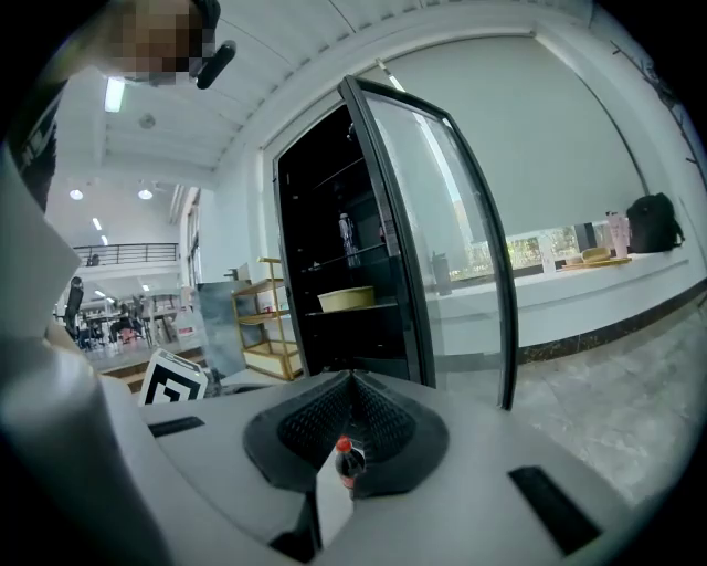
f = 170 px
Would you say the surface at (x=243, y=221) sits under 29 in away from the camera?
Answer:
no
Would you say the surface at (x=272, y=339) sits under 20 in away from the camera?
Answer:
no
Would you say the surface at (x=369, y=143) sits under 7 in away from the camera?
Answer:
no
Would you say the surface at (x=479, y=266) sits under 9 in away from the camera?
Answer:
no
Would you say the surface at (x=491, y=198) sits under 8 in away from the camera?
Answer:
no
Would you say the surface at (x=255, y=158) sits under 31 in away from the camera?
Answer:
no
